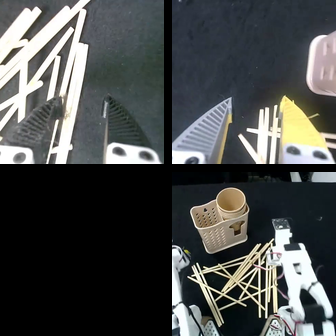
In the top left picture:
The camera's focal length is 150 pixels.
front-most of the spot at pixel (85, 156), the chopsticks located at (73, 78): chopsticks located at (73, 78)
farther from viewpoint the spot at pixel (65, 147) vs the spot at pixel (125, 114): spot at pixel (65, 147)
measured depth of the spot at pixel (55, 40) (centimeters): 14.2
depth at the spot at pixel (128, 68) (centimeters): 15.1
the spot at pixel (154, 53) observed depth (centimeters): 14.8
